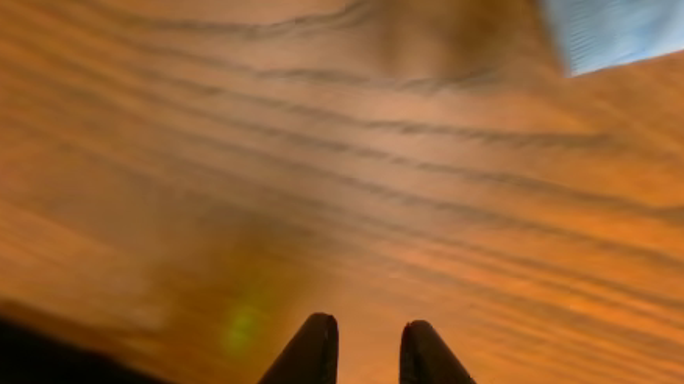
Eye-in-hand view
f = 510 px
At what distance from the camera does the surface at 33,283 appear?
about 8.0 in
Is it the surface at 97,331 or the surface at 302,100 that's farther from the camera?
the surface at 97,331
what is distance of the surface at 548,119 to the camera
about 4.5 in
